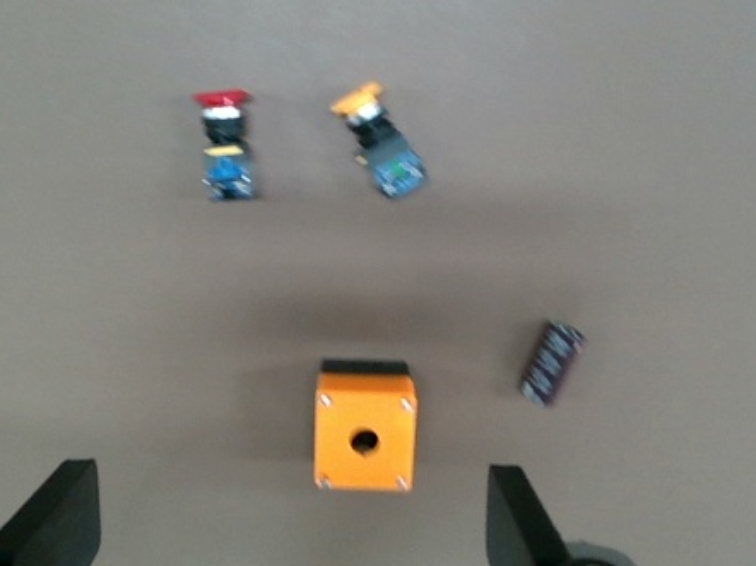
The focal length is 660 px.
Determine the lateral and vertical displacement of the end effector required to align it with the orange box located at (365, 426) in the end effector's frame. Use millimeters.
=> right by 30 millimeters / down by 115 millimeters
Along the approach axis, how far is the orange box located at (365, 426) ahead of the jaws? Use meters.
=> 0.313 meters
